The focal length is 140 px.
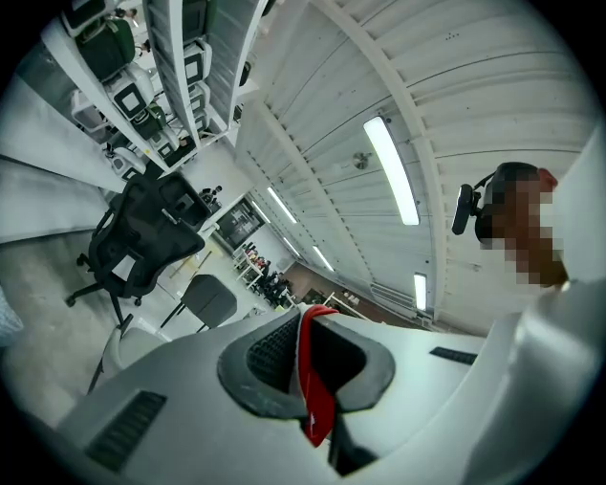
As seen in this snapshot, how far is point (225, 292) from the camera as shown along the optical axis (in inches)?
39.31

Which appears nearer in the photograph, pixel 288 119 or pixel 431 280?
pixel 288 119

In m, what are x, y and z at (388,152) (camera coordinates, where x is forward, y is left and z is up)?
(1.112, -0.810, 0.848)

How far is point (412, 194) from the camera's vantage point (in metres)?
1.24

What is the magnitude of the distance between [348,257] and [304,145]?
3.29 m

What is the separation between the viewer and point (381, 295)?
12.980 feet

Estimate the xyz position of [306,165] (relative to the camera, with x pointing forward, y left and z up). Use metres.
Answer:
(2.608, -0.067, 1.516)

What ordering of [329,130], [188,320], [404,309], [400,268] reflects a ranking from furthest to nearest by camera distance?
[404,309] → [400,268] → [329,130] → [188,320]

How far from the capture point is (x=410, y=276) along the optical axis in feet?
9.11

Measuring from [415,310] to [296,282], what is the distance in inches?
154.73

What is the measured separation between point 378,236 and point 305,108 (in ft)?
8.57

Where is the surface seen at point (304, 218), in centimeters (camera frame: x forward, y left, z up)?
(461.7, -4.6, 77.8)

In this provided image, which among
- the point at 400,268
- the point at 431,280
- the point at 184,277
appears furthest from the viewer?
the point at 400,268

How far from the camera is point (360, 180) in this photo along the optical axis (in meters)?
2.06

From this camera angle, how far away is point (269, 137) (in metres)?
2.71

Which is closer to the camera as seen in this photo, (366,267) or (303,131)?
(303,131)

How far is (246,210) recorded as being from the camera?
501.6cm

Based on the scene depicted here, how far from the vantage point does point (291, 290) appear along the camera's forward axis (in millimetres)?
5149

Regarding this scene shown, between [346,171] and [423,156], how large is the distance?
49.58 inches

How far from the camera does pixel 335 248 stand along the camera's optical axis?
4517 mm

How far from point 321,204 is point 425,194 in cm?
197.3

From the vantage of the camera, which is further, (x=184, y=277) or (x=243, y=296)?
(x=243, y=296)

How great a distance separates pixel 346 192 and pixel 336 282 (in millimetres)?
3582
